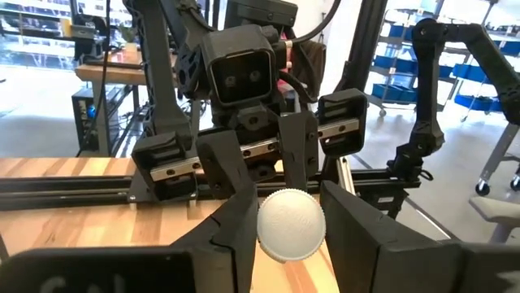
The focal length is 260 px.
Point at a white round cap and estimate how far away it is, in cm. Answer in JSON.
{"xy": [291, 218], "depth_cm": 9.2}
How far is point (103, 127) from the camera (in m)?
1.77
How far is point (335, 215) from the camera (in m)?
0.09
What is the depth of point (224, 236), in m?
0.06
